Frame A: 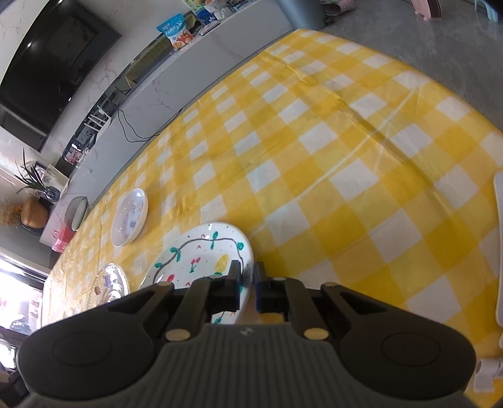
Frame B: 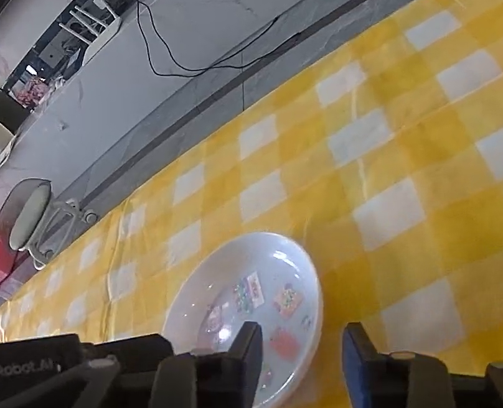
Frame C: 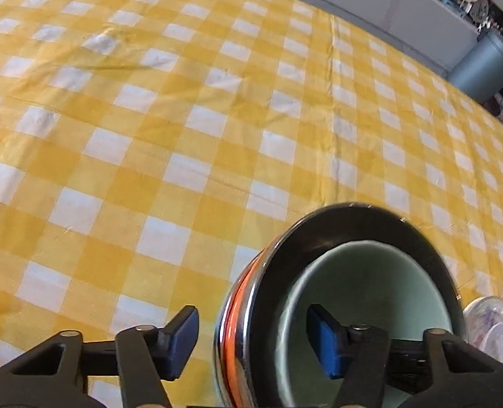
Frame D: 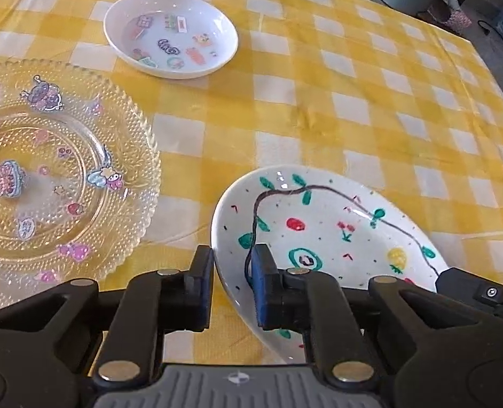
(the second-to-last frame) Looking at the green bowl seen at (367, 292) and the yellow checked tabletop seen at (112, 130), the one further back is the yellow checked tabletop.
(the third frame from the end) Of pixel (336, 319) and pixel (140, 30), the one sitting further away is pixel (140, 30).
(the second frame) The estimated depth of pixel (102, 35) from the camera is 1542 millimetres.
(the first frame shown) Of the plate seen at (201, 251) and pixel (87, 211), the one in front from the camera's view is the plate seen at (201, 251).
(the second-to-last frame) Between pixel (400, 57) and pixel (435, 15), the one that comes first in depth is pixel (400, 57).
